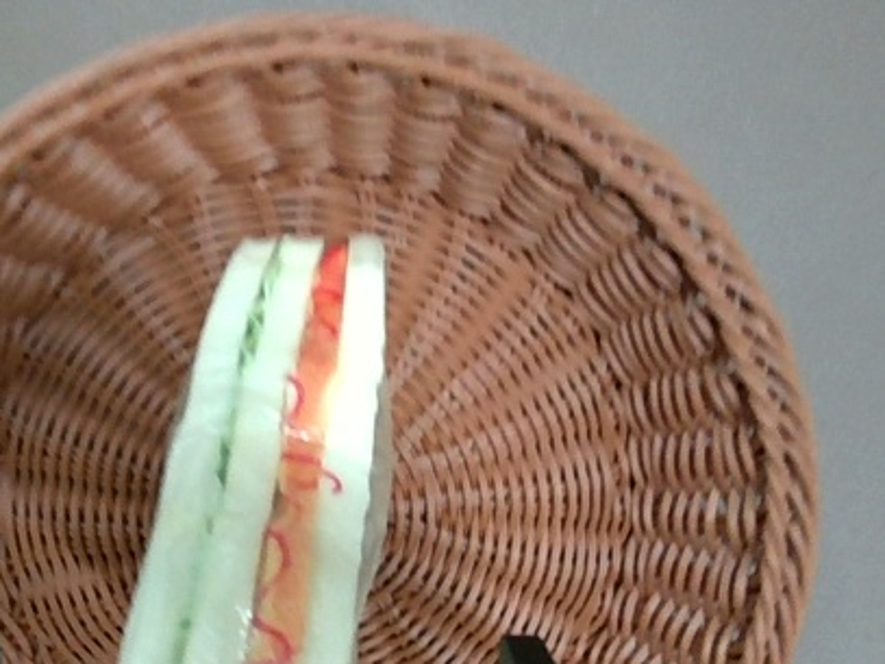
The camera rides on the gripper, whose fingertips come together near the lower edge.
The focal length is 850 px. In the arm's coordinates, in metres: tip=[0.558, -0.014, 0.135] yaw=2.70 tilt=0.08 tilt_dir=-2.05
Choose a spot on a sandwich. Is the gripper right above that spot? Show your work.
Sandwich: pixel (264, 508)
Where the gripper would land: (261, 617)
Error right in the image ≈ 0.000 m
Error up in the image ≈ 0.020 m
Image right, in the arm's axes = (cos(yaw), sin(yaw)) = (cos(2.70), sin(2.70)) = (-0.904, 0.427)
Image up, in the arm's axes = (-sin(yaw), cos(yaw)) = (-0.427, -0.904)
Move = error right · image right + error up · image up = 0.000 · (-0.904, 0.427) + 0.020 · (-0.427, -0.904) = (-0.009, -0.018) m
Target = tip + move = (0.558, -0.014) + (-0.009, -0.018) = (0.549, -0.032) m
Distance to move = √((-0.009)² + (-0.018)²) = 0.02012 m
Lined up (within 0.02 m)? 0.02012 ≥ 0.02, so no
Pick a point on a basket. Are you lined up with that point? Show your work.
Basket: pixel (607, 390)
Where the gripper would land: (261, 617)
Error right in the image ≈ 0.111 m
Error up in the image ≈ 0.036 m
Image right, in the arm's axes = (cos(yaw), sin(yaw)) = (cos(2.70), sin(2.70)) = (-0.904, 0.427)
Image up, in the arm's axes = (-sin(yaw), cos(yaw)) = (-0.427, -0.904)
Move = error right · image right + error up · image up = 0.111 · (-0.904, 0.427) + 0.036 · (-0.427, -0.904) = (-0.116, 0.015) m
Target = tip + move = (0.558, -0.014) + (-0.116, 0.015) = (0.442, 0.001) m
Distance to move = √((-0.116)² + 0.015²) = 0.117 m
Lined up (within 0.02 m)? 0.117 ≥ 0.02, so no
